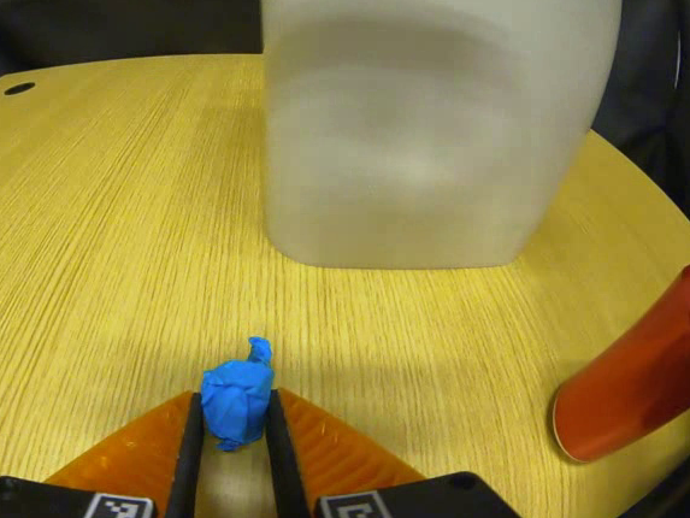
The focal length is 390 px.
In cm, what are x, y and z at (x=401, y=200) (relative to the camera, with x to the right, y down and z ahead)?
(2.8, -3.1, 18.3)

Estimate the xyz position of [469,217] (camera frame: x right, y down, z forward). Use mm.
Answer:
(67, -24, 198)

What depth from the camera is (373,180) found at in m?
0.173

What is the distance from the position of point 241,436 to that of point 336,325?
0.257ft

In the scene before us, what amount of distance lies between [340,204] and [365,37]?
0.289 feet

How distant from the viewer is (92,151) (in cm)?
26.2

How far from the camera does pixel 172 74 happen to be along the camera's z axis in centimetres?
42.5

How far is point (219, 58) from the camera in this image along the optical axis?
19.64 inches

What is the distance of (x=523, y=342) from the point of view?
196 mm

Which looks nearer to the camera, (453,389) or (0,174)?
(453,389)

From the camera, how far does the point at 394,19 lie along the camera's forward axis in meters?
0.116

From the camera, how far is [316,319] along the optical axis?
0.610 ft

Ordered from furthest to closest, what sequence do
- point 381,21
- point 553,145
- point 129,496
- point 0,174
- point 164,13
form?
1. point 164,13
2. point 0,174
3. point 553,145
4. point 381,21
5. point 129,496

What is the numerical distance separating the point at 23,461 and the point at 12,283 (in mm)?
117

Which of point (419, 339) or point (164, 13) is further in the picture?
point (164, 13)

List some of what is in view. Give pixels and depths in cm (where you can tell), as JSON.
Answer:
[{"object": "white bin", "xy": [423, 77], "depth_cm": 13.6}, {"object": "red can", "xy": [658, 360]}, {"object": "wooden table", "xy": [13, 258], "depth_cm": 16.6}]

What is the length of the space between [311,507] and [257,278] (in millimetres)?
141

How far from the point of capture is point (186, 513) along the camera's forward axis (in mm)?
69
